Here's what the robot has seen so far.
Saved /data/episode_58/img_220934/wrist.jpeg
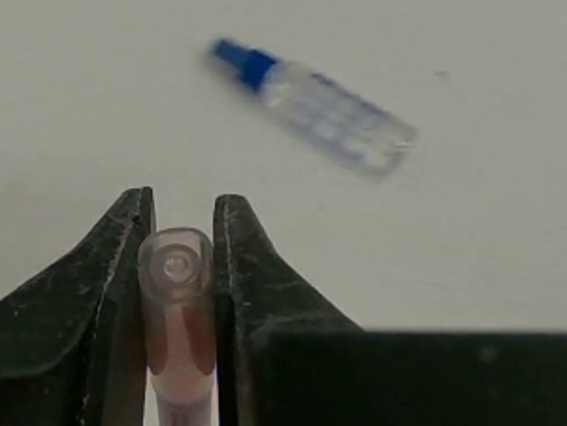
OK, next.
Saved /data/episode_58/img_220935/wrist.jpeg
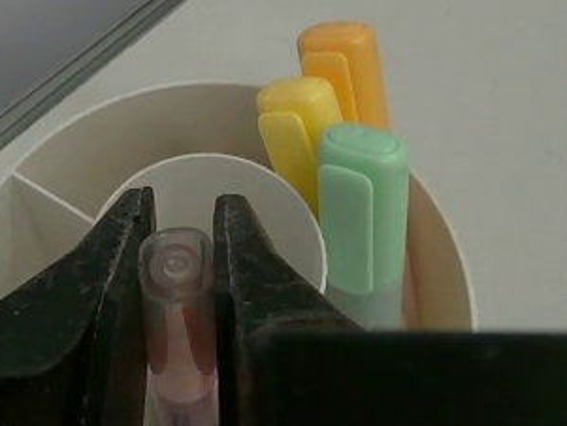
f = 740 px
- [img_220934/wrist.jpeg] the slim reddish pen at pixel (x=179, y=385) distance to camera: 136 mm
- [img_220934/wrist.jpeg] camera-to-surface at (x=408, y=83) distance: 473 mm
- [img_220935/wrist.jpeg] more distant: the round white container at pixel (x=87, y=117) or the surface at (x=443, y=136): the surface at (x=443, y=136)
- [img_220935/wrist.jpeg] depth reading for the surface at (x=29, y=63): 381 mm
